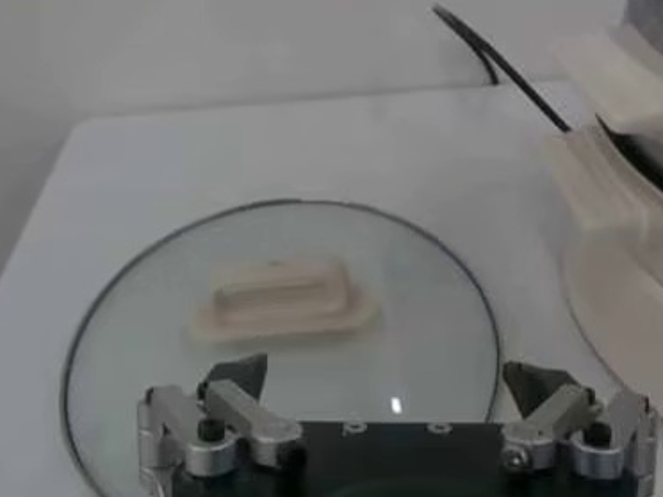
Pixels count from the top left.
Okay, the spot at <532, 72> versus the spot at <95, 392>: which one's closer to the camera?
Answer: The spot at <95, 392>.
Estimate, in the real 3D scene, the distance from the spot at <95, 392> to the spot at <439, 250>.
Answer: 25.3cm.
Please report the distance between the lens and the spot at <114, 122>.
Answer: 59.4cm.
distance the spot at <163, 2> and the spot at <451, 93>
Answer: 29.9cm.
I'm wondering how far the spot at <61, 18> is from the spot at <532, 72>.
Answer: 47.6cm.
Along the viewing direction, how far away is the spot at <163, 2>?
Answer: 54.1cm.
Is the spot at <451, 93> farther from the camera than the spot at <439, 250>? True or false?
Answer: True.
